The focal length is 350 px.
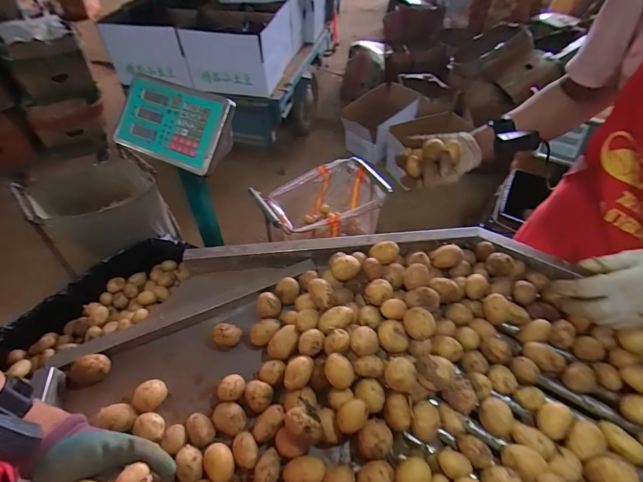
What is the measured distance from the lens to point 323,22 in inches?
90.13

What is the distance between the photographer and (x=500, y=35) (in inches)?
76.38

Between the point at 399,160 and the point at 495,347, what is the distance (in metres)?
0.339

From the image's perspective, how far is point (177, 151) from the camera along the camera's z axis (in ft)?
2.177

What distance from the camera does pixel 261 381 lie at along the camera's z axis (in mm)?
515

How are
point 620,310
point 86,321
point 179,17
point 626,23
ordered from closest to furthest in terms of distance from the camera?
point 620,310
point 626,23
point 86,321
point 179,17

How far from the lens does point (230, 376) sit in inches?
20.17

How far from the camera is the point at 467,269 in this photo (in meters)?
0.634

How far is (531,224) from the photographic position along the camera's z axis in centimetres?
73.2

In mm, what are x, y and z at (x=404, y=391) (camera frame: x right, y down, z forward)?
(113, 206, 483)

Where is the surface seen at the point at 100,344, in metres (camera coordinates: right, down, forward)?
(-0.350, 0.164, 0.559)

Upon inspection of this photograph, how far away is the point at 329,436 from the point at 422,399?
0.449 feet

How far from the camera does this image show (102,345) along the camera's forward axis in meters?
0.556

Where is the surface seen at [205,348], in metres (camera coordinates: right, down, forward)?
(-0.189, 0.176, 0.574)

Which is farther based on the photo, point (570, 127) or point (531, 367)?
point (570, 127)

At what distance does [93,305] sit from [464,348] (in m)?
0.793

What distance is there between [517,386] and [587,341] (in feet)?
0.456

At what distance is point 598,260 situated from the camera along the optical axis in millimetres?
435

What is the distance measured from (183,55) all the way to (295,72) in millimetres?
537

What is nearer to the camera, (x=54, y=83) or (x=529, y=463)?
(x=529, y=463)

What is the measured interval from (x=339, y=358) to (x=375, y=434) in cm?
10.1

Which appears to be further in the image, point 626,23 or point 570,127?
point 570,127

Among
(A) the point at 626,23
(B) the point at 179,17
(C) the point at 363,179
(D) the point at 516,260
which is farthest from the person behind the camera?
(B) the point at 179,17
